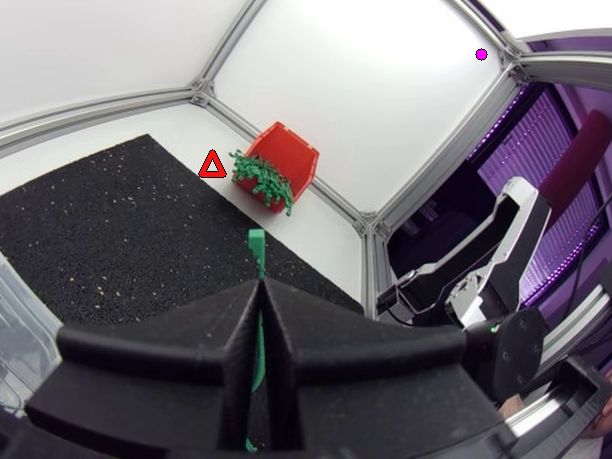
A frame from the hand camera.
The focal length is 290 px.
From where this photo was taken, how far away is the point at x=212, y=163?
24.3 in

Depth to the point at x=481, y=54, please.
25.0 in

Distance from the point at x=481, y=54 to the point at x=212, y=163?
33.2 in

